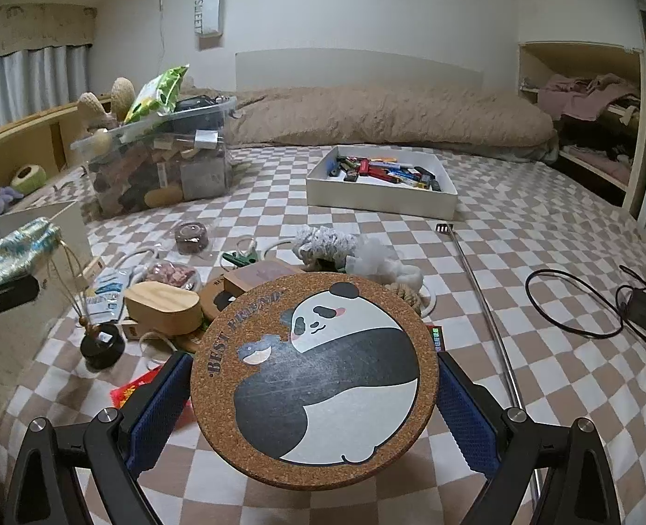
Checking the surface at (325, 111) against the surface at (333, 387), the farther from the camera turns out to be the surface at (325, 111).
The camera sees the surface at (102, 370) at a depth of 19.4 cm.
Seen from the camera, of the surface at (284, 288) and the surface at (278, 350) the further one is the surface at (284, 288).
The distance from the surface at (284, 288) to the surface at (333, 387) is 5.2 cm.
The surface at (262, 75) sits 106.9 cm from the camera.
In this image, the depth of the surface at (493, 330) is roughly 22.9 cm.
